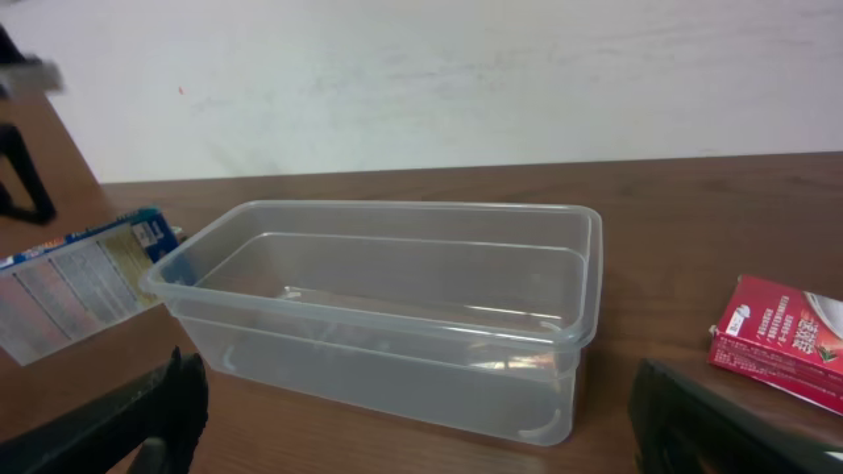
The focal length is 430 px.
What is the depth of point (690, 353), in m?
0.288
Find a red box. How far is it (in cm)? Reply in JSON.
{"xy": [777, 344], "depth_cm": 24.6}
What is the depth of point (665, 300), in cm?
33.4
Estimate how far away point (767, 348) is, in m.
0.246
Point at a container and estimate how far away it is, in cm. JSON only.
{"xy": [382, 295], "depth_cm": 39.6}
